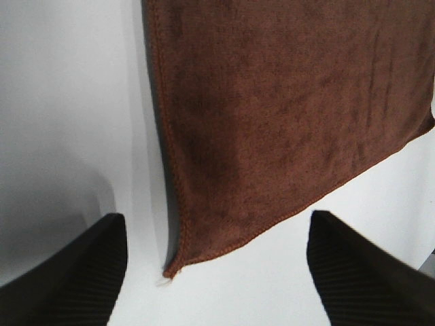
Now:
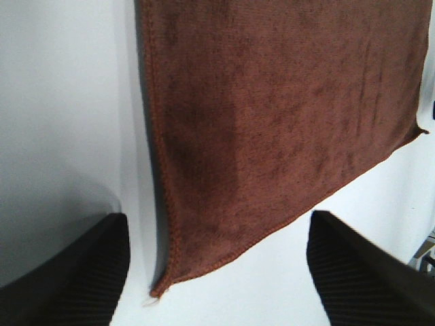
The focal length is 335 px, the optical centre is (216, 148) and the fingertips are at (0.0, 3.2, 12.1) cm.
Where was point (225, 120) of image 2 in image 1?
[231, 109]
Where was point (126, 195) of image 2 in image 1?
[137, 180]
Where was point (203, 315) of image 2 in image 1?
[215, 298]
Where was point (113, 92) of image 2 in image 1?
[123, 82]
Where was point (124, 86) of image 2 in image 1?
[133, 76]
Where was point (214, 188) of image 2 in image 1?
[222, 175]
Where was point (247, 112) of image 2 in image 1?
[252, 101]
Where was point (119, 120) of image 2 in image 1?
[129, 109]
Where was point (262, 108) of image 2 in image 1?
[268, 98]
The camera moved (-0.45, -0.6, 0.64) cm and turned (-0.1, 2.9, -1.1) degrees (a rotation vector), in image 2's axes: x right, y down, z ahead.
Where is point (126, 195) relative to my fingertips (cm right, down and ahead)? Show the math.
In image 1: (137, 180)
Lens distortion: small
Corrected for the turn = (137, 180) rotated by (0.1, -2.9, 1.1) degrees = (118, 178)
Shift in y = 178 - 195 = -17 px
Pixels from centre = 178 - 148 = 30 px
Depth = (focal length · move down - pixels from centre · move ahead) / shift = (335 · (-0.6) - 30 · 0.64) / (-17) = (-201 - 19.2) / (-17) = -220.2 / (-17) = 13.0 cm
Right of the camera = (x - centre x) · depth / focal length = (126 - 216) · 13.0 / 335 = -3.5 cm
Down from the camera = (y - centre y) · depth / focal length = (195 - 148) · 13.0 / 335 = 1.8 cm
Offset = (right, down, depth) - fingertips = (-3.5, 1.8, 13.0) - (0.0, 3.2, 12.1) = (-3.5, -1.4, 0.9) cm
Would the fingertips close on that exact spot? maybe
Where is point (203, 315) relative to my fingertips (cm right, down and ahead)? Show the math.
In image 1: (215, 298)
Lens distortion: small
Corrected for the turn = (215, 298) rotated by (0.1, -2.9, 1.1) degrees = (195, 297)
Shift in y = 297 - 315 = -18 px
Pixels from centre = 297 - 148 = 149 px
Depth = (focal length · move down - pixels from centre · move ahead) / shift = (335 · (-0.6) - 149 · 0.64) / (-18) = (-201 - 95.36) / (-18) = -296.36 / (-18) = 16.5 cm
Right of the camera = (x - centre x) · depth / focal length = (203 - 216) · 16.5 / 335 = -0.6 cm
Down from the camera = (y - centre y) · depth / focal length = (315 - 148) · 16.5 / 335 = 8.2 cm
Offset = (right, down, depth) - fingertips = (-0.6, 8.2, 16.5) - (0.0, 3.2, 12.1) = (-0.6, 5.0, 4.4) cm
Would the fingertips close on that exact spot? no
